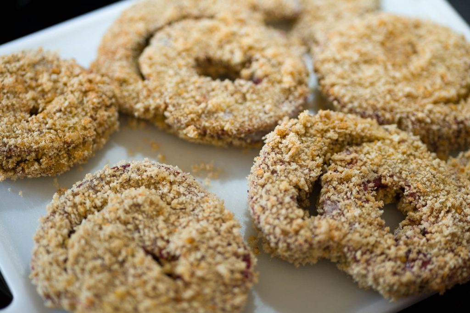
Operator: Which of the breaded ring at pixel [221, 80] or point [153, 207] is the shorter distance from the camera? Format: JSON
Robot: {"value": "point [153, 207]"}
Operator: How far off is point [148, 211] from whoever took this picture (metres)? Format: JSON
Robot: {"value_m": 0.255}
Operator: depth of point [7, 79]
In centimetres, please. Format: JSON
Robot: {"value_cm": 28.2}
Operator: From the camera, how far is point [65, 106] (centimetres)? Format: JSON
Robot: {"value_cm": 28.1}
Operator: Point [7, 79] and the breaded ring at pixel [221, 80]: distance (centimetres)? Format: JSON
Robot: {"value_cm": 9.5}
